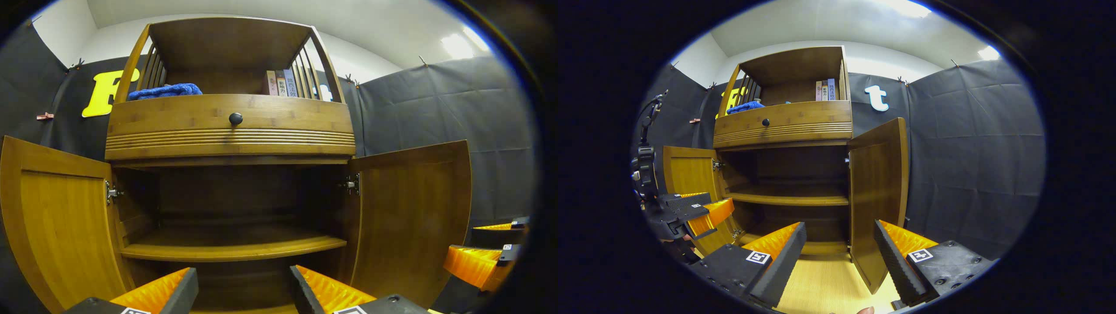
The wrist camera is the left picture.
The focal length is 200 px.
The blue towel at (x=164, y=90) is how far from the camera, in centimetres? 40.7
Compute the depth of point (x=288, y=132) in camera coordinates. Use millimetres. 419
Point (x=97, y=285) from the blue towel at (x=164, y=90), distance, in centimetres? 51.7
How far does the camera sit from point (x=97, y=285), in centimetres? 14.2
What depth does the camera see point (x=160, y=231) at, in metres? 0.513
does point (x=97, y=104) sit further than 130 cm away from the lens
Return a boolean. False
